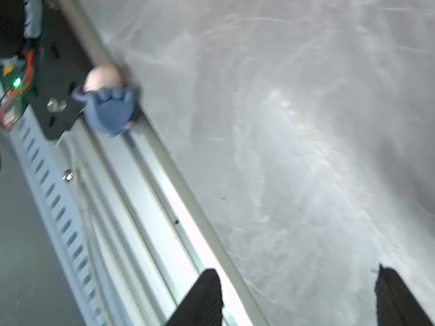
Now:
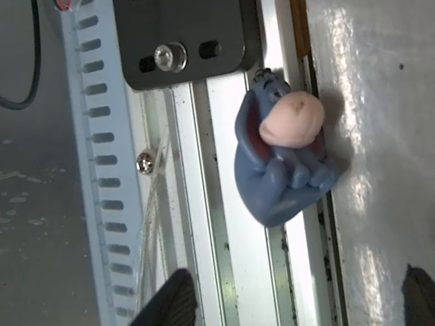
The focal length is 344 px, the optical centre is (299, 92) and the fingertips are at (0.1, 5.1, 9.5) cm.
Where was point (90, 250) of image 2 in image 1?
[57, 256]
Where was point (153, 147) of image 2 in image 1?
[71, 166]
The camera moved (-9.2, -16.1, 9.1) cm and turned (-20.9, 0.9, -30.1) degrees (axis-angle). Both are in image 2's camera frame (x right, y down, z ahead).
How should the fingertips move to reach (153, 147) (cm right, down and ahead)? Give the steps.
Match in image 1: (71, 166)
Lens distortion: small
Corrected for the turn = (71, 166) rotated by (20.9, -0.9, 30.1) degrees = (78, -90)
Disparity in y = -90 − 147 = -237 px
Pixels from centre = -90 − 92 = -182 px
Depth = (focal length × move down − pixels from centre × move ahead) / disparity = (344 × (-16.1) − (-182) × 9.1) / (-237) = (-5538.4 − (-1656.2)) / (-237) = -3882.2 / (-237) = 16.4 cm
Right of the camera = (x − centre x) × depth / focal length = (153 − 299) × 16.4 / 344 = -7.0 cm
Down from the camera = (y − centre y) × depth / focal length = (147 − 92) × 16.4 / 344 = 2.6 cm
Offset = (right, down, depth) − fingertips = (-7.0, 2.6, 16.4) − (0.1, 5.1, 9.5) = (-7.1, -2.5, 6.9) cm
Would the fingertips close on that exact spot? no
